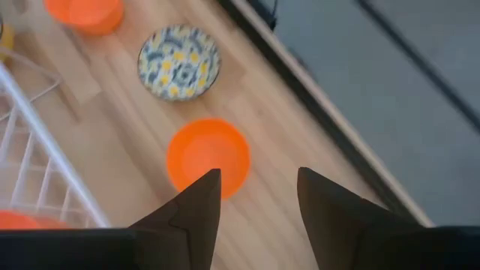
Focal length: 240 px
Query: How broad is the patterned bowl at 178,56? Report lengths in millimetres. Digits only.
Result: 121
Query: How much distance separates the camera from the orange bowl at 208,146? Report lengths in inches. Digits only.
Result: 15.3
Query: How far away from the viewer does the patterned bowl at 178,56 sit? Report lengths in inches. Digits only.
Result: 15.8
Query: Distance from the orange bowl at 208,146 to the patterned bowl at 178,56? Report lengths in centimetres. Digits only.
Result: 15.8
